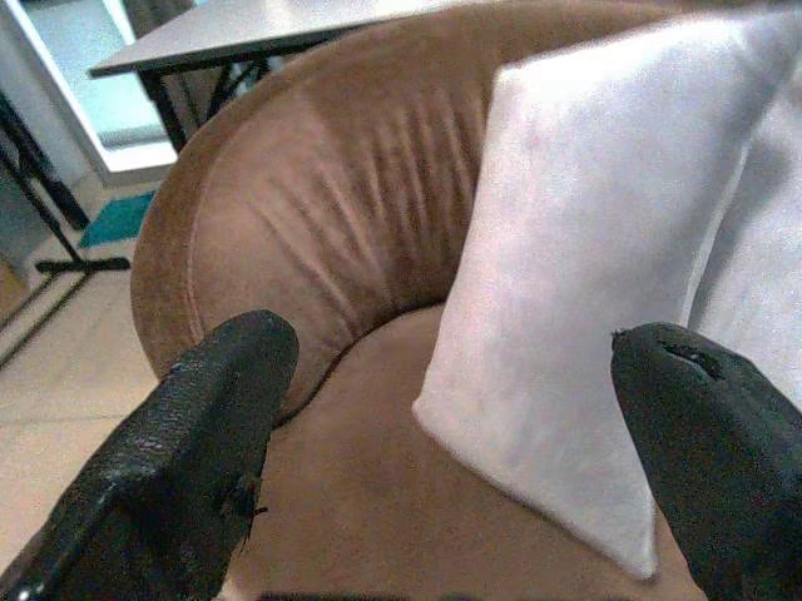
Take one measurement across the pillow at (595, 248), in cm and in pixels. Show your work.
Physical span: about 41.3 cm
Edges: (526, 502), (657, 26)
Apparent span = sqrt((657 - 526)^2 + (502 - 26)^2) = 494 px
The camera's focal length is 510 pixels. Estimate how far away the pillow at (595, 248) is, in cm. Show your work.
Depth = focal length * physical span / apparent span = 510 * 41.3 / 494 = 42.6 cm
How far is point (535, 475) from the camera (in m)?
0.459
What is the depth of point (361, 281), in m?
0.710
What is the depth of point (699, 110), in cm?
36.3
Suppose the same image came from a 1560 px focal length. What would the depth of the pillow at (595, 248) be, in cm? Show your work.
Depth = focal length * physical span / apparent span = 1560 * 41.3 / 494 = 130.4 cm
